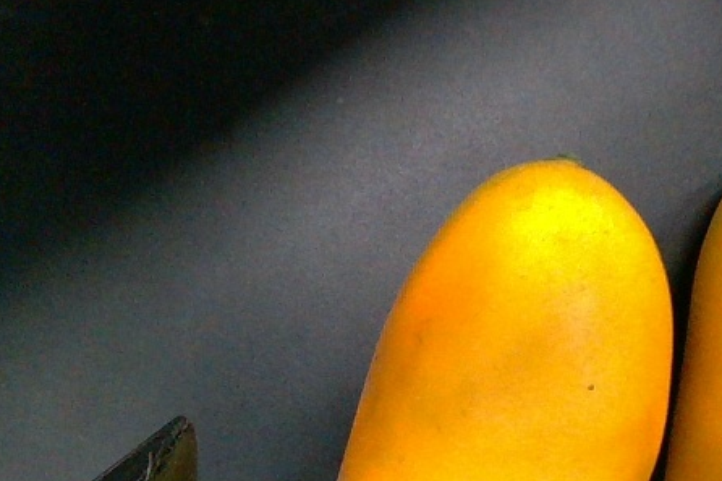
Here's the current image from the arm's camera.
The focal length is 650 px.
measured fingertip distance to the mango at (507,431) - 0.3 inches
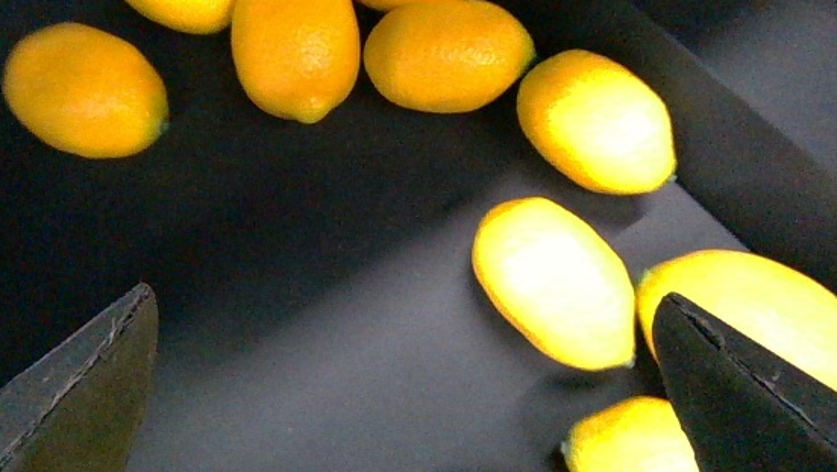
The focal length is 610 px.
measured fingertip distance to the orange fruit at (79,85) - 9.8 inches
